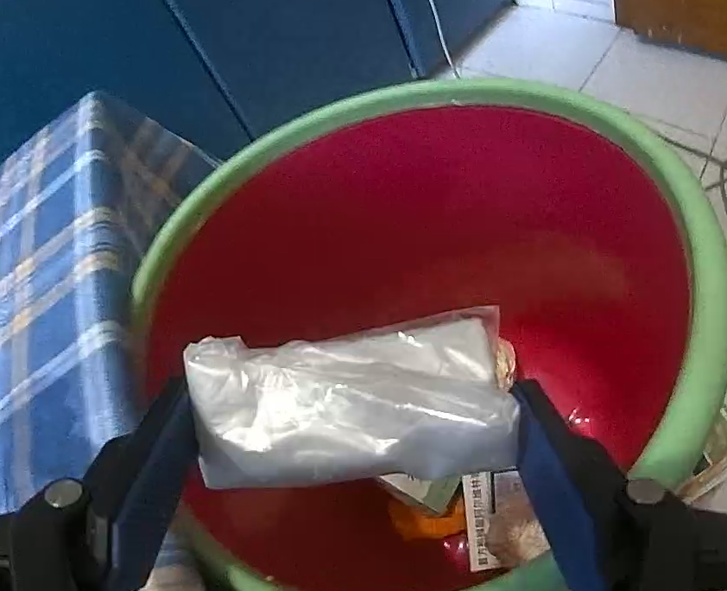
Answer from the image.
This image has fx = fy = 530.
Is the spot at <354, 386> nearer the camera than the spot at <686, 190>, or is it the reverse? The spot at <354, 386>.
Is the spot at <217, 352> nearer the camera than the spot at <94, 193>, or is it the reverse? The spot at <217, 352>.
Is the spot at <174, 589> nearer the camera than the spot at <414, 107>, or is it the reverse? The spot at <174, 589>.
I want to know how far the spot at <247, 423> is from the camera. Approximately 10.9 cm.
Measure the spot at <414, 107> to the spot at <247, 423>, straight line. Approximately 19.9 cm.
Measure the spot at <354, 386> to the spot at <217, 352>, straight line. Approximately 3.2 cm.
